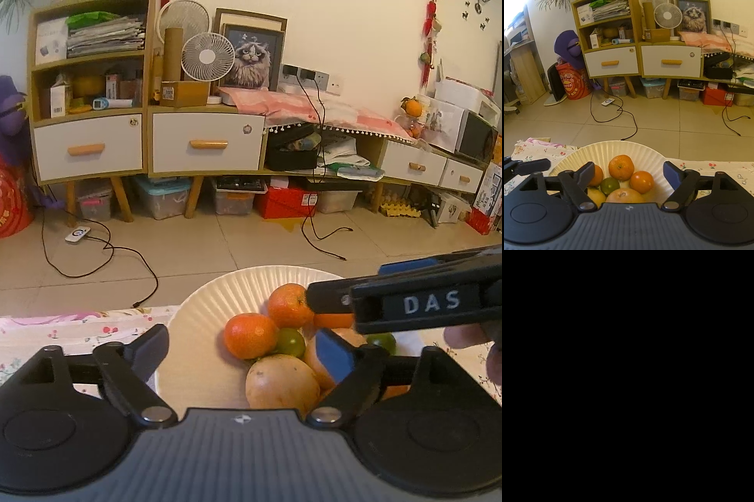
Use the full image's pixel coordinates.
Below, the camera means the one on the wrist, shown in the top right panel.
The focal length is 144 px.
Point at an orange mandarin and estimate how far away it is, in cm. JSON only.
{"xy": [620, 167], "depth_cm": 19.3}
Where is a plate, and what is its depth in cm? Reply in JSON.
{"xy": [649, 151], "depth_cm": 21.7}
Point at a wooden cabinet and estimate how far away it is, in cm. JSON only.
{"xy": [639, 59], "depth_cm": 80.8}
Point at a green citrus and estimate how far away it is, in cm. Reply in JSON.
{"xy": [609, 186], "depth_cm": 18.9}
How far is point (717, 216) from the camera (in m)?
0.043
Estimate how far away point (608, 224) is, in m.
0.045
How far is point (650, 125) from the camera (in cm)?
81.1
